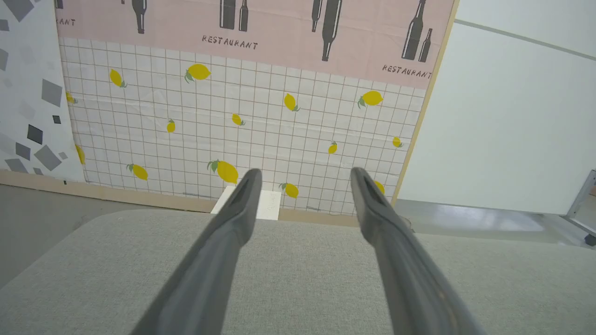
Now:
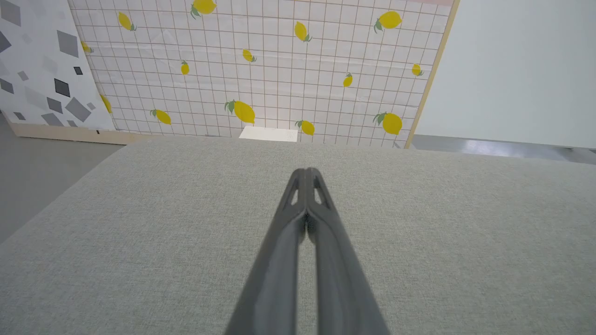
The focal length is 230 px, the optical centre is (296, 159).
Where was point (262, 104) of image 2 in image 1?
[247, 166]
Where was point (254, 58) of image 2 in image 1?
[243, 122]
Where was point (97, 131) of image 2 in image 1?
[64, 181]
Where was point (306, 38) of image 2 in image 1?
[295, 108]
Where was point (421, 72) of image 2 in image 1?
[401, 144]
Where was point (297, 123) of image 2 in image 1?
[281, 185]
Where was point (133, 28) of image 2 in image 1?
[123, 85]
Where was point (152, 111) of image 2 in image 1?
[128, 166]
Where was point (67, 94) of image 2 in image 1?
[39, 141]
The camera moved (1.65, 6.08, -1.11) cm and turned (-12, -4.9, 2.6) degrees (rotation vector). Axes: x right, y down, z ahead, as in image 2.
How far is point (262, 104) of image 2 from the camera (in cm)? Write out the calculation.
Match in image 1: (247, 166)
Lens distortion: small
With the camera's turn undone = (247, 166) rotated by (12, 4.9, -2.6) degrees = (266, 119)
Disparity in y = 119 - 104 = 15 px
Pixels from centre = 119 - 159 = -40 px
Depth = (focal length * move down - pixels from centre * move ahead) / disparity = (230 * 6.08 - (-40) * (-1.11)) / 15 = (1398.4 - 44.4) / 15 = 1354 / 15 = 90.3 cm
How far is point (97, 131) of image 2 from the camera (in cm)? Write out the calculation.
Match in image 1: (64, 181)
Lens distortion: too large to triangulate
Depth: about 101.5 cm
